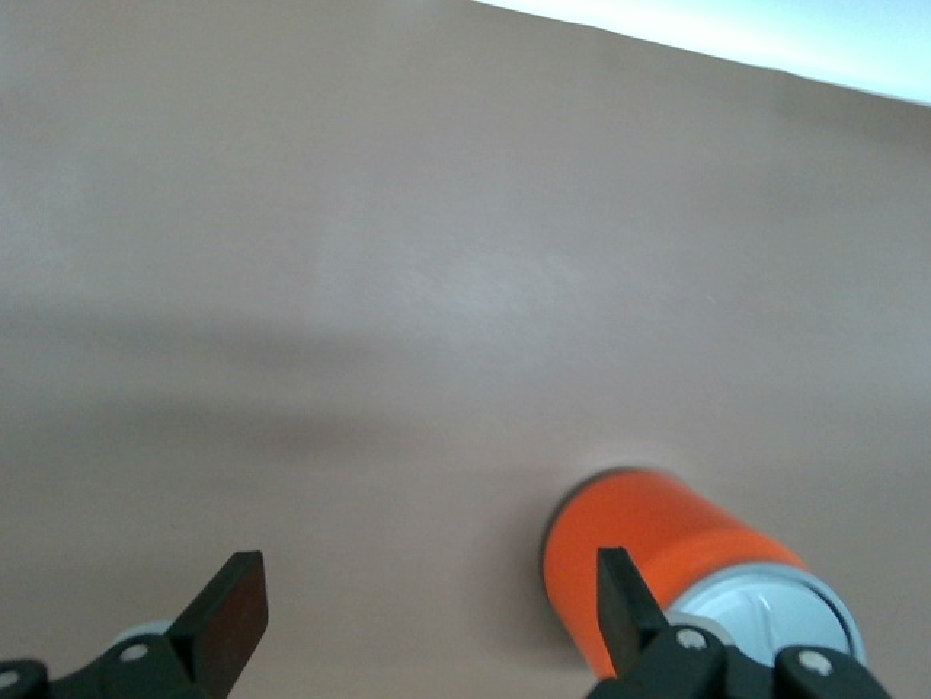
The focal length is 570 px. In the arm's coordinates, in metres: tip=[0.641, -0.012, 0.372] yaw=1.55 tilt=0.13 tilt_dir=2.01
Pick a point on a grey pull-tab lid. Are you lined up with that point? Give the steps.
Grey pull-tab lid: pixel (771, 607)
Going straight down, the gripper lands at: (408, 392)
Error right in the picture ≈ 0.236 m
Error up in the picture ≈ -0.126 m
Picture right, in the arm's axes = (cos(yaw), sin(yaw)) = (cos(1.55), sin(1.55)) = (0.021, 1.000)
Picture up, in the arm's axes = (-sin(yaw), cos(yaw)) = (-1.000, 0.021)
Move = error right · picture right + error up · picture up = 0.236 · (0.021, 1.000) + (-0.126) · (-1.000, 0.021) = (0.131, 0.233) m
Target = tip + move = (0.641, -0.012) + (0.131, 0.233) = (0.772, 0.221) m
Length of the move = √(0.131² + 0.233²) = 0.267 m
Lined up (within 0.02 m)? 0.267 ≥ 0.02, so no
